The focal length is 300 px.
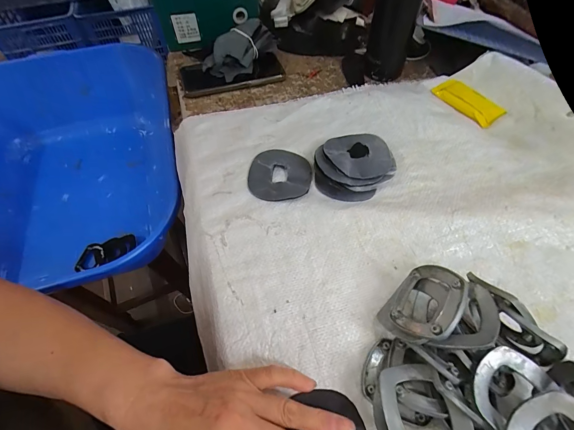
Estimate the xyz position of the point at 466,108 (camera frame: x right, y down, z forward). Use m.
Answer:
(0.263, -0.156, 0.443)

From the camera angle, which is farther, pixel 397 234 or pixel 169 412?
pixel 397 234

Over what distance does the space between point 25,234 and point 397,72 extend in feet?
2.668

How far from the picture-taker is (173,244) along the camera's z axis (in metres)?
0.769

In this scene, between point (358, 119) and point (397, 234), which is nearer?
point (397, 234)

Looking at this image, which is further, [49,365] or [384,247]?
[384,247]

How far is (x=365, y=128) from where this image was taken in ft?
1.418

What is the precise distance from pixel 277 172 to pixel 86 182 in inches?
21.93

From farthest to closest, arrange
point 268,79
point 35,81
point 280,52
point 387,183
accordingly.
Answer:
point 35,81 > point 280,52 > point 268,79 > point 387,183

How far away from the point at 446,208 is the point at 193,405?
12.31 inches

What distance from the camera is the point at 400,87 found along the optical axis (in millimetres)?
484

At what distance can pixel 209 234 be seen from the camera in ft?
1.090

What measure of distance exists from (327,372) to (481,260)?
0.651 ft

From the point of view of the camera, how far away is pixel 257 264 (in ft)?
1.028

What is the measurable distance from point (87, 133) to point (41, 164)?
130mm

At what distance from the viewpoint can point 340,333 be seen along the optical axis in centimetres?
27.8

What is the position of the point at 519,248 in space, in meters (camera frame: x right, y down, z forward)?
(0.245, 0.035, 0.320)

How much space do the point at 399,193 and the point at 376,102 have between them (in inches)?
6.74

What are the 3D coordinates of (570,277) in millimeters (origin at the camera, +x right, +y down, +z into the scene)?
(286, 63, 306)

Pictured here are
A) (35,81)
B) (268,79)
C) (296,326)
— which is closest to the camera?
(296,326)

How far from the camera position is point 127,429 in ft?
0.707

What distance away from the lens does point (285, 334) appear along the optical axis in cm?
27.7

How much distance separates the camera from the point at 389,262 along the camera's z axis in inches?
12.46
